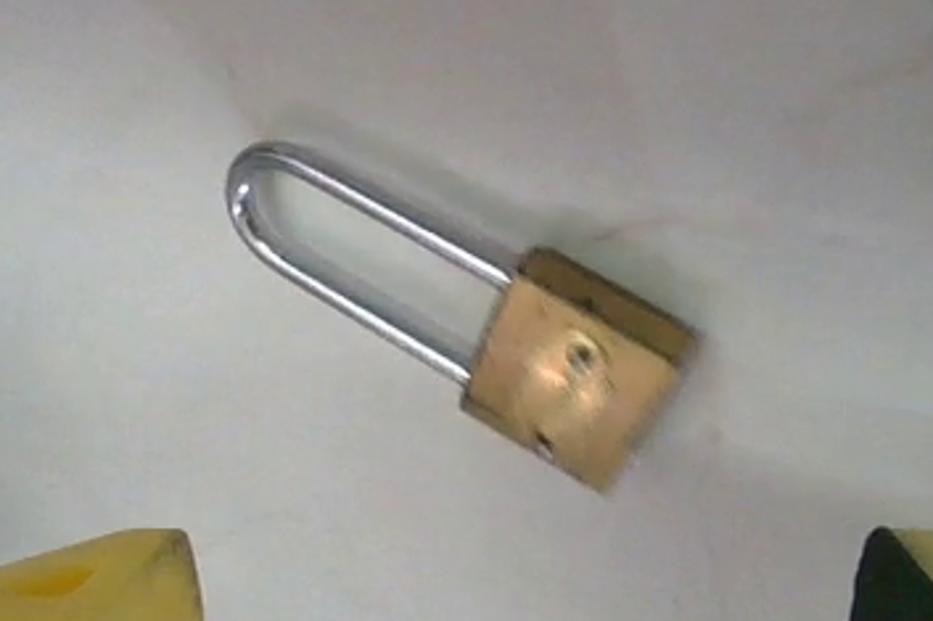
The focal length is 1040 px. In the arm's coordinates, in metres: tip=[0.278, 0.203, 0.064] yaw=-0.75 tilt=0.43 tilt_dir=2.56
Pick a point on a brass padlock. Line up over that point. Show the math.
Brass padlock: at (577, 373)
Spot straight below the gripper: (704, 273)
Offset right in the image ≈ -0.013 m
Offset up in the image ≈ -0.012 m
Image right, in the arm's axes = (cos(yaw), sin(yaw)) = (cos(-0.75), sin(-0.75)) = (0.732, -0.682)
Image up, in the arm's axes = (-sin(yaw), cos(yaw)) = (0.682, 0.732)
Move = offset right * image right + offset up * image up = -0.013 * (0.732, -0.682) + (-0.012) * (0.682, 0.732) = (-0.018, 0.000) m
Target = tip + move = (0.278, 0.203) + (-0.018, 0.000) = (0.260, 0.203) m
Distance to move = sqrt((-0.018)^2 + 0.000^2) = 0.018 m
Lined up already (within 0.02 m)? 0.018 < 0.02, so yes
